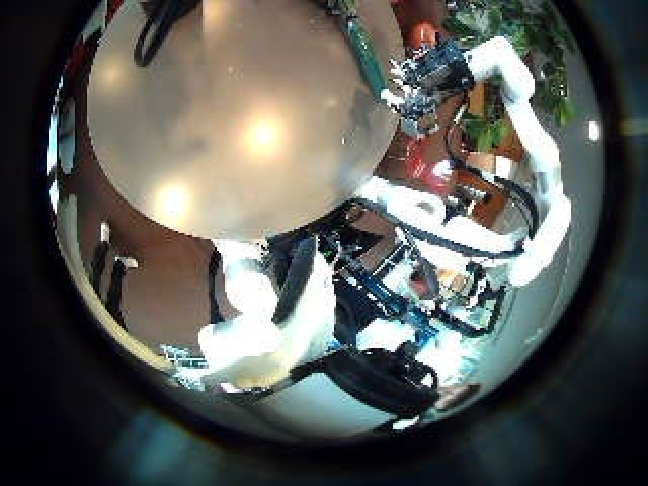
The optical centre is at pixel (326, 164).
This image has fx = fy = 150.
Measured in 3D, the distance from the point at (x=375, y=191) to the point at (x=320, y=96) is 33cm.
The depth of the point at (x=260, y=223) is 32cm.
Between the point at (x=428, y=144) and the point at (x=308, y=191), the object deeper in the scene is the point at (x=428, y=144).
The scene depth at the point at (x=438, y=191) is 127cm.
The scene depth at the point at (x=320, y=96) is 33cm.
Measured from the camera, the point at (x=325, y=126) is 35cm away.
